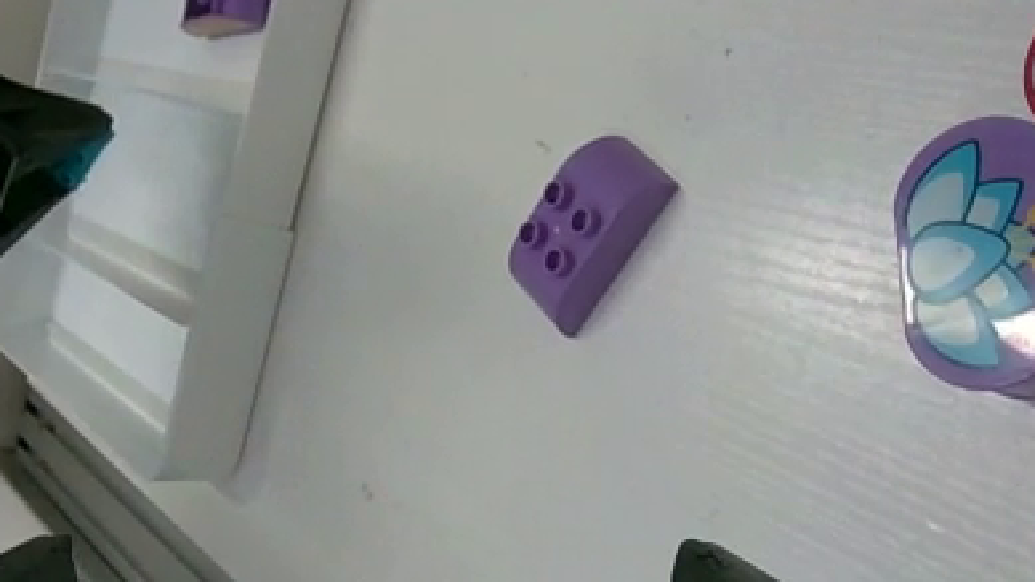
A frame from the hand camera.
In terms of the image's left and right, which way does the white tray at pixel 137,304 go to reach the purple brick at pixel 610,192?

Right

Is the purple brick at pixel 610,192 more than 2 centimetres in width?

Yes

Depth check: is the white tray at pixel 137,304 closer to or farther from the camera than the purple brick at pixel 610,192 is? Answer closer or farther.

Farther

